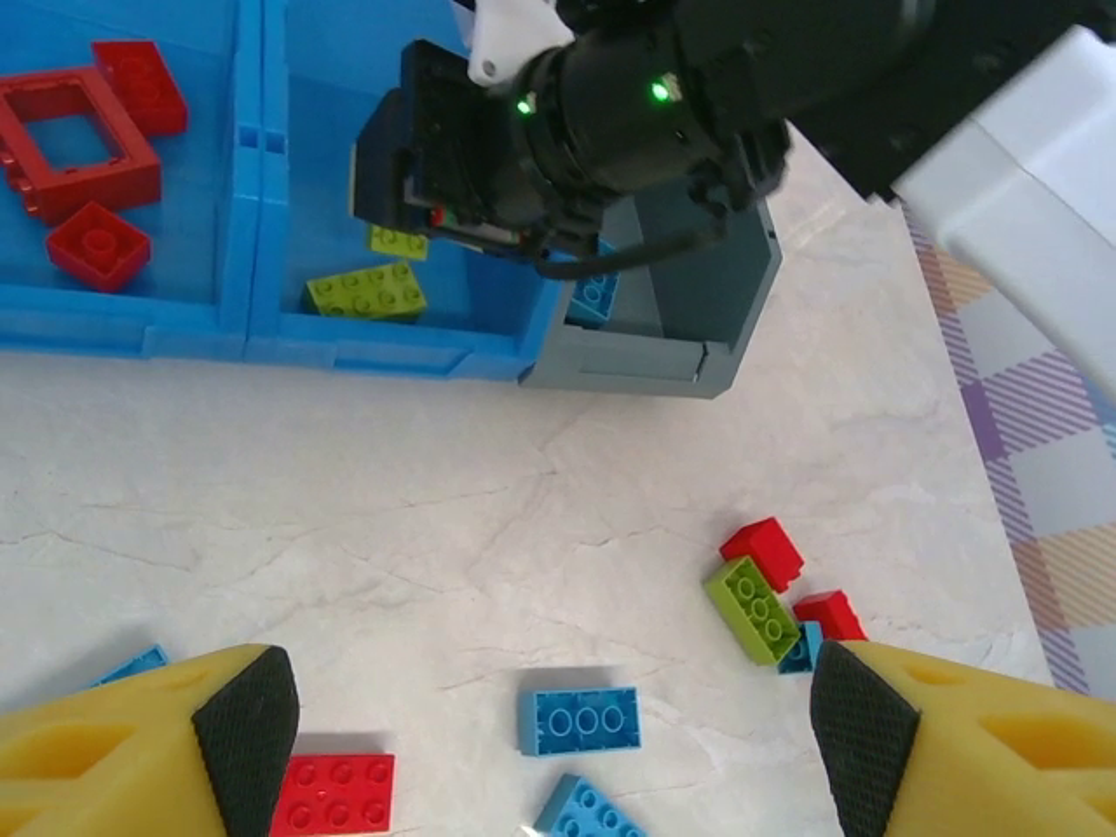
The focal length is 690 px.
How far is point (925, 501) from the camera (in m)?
0.597
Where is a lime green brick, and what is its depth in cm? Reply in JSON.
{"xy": [738, 588], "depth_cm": 43.8}
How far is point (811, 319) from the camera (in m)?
0.616
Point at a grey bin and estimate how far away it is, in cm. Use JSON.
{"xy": [684, 318], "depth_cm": 49.6}
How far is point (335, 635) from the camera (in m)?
0.340
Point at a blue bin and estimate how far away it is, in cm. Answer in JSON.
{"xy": [183, 309], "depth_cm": 30.8}
